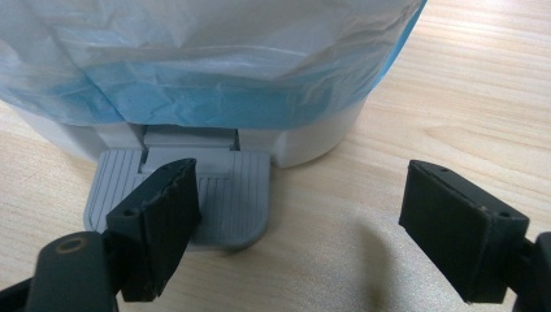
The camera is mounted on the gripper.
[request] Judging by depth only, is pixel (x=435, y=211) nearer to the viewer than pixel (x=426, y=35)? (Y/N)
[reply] Y
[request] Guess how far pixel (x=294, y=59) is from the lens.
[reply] 6.5 centimeters
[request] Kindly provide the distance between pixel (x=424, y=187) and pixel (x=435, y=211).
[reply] 0.8 centimeters
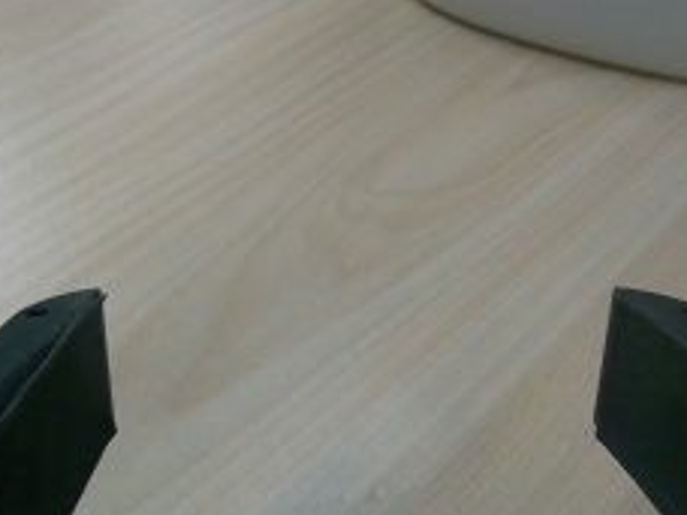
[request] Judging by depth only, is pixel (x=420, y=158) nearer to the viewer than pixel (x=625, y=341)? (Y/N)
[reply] N
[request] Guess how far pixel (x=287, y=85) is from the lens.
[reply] 23.7 centimeters
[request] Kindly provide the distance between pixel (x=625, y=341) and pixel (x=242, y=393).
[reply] 9.5 centimeters
